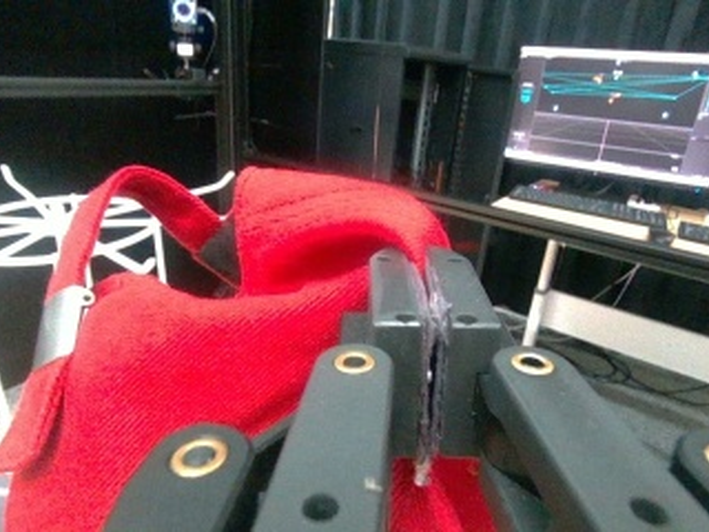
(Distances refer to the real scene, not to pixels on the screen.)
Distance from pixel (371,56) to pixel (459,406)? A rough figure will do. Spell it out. one hundred fifty-seven centimetres
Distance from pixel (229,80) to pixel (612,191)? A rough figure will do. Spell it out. one hundred twenty-one centimetres
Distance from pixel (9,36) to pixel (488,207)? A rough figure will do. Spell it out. one hundred seventeen centimetres
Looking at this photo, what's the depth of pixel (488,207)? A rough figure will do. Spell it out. one hundred seventeen centimetres
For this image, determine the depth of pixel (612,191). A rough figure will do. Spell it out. one hundred forty-eight centimetres
